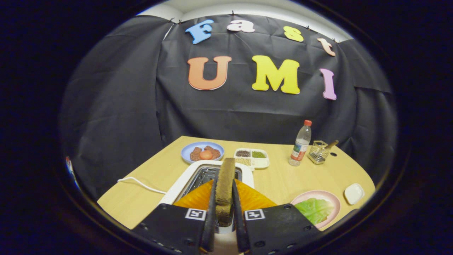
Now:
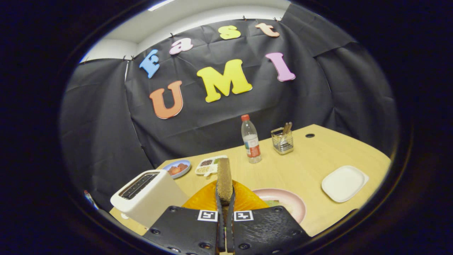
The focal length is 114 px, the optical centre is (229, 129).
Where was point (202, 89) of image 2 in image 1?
[252, 75]
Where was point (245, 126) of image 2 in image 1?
[305, 130]
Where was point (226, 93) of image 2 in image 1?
[275, 88]
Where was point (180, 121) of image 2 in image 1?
[214, 98]
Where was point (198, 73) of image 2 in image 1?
[253, 58]
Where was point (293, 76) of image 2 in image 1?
[335, 97]
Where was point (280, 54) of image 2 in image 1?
[331, 73]
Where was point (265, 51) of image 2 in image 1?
[320, 64]
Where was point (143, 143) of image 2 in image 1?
[158, 109]
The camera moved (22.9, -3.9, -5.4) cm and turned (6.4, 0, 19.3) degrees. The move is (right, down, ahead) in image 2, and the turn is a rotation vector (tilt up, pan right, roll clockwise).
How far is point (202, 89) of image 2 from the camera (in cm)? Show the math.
Same point in image 1: (252, 75)
Lens distortion: too large to triangulate
Depth by eye ≈ 78.9 cm
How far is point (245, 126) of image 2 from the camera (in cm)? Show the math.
Same point in image 1: (305, 130)
Lens distortion: too large to triangulate
Depth by eye ≈ 44.6 cm
